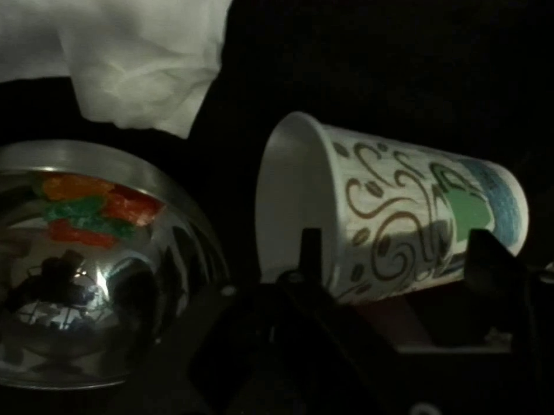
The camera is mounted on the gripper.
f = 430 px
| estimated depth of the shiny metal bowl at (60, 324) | 19.4 centimetres |
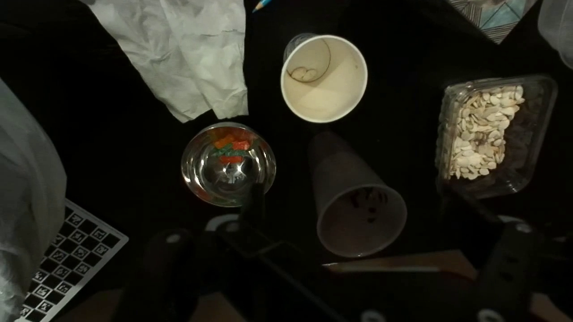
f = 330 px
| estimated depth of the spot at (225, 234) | 11.1 centimetres |
